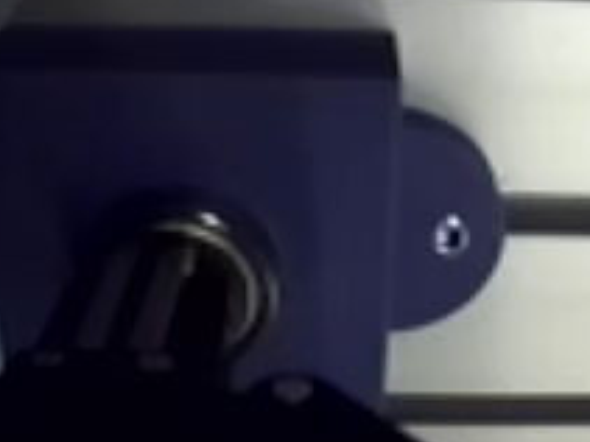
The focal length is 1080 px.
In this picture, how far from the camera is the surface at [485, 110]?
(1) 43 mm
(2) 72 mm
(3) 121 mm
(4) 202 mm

4

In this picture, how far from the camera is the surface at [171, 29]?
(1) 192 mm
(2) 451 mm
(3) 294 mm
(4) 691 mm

1

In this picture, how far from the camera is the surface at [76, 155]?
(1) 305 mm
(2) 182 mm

2

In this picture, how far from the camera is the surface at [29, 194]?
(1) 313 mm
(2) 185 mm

2

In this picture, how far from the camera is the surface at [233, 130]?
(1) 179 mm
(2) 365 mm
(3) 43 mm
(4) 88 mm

1

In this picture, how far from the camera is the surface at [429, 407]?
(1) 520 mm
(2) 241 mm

2

